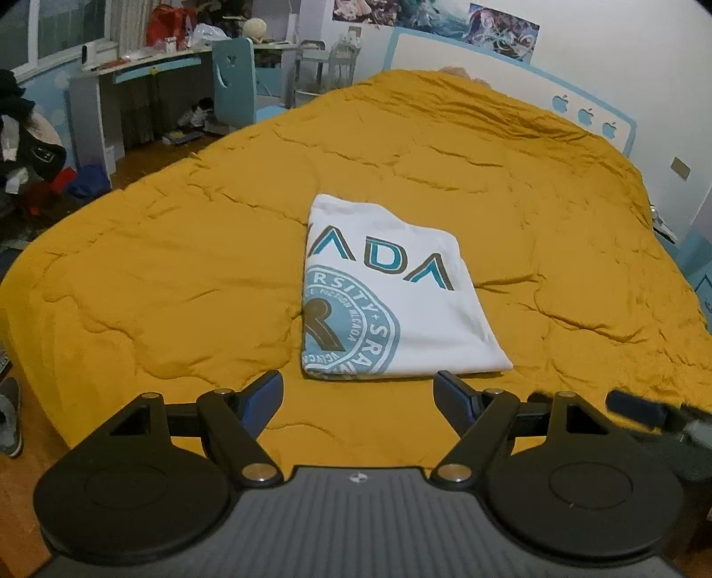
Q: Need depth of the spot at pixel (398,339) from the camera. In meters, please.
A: 0.388m
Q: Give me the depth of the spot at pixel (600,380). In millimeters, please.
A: 417mm
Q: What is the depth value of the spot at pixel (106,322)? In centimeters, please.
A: 30.2cm
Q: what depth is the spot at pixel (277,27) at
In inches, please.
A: 61.8in
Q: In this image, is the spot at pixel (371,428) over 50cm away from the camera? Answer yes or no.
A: no
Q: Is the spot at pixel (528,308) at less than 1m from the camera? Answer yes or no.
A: yes
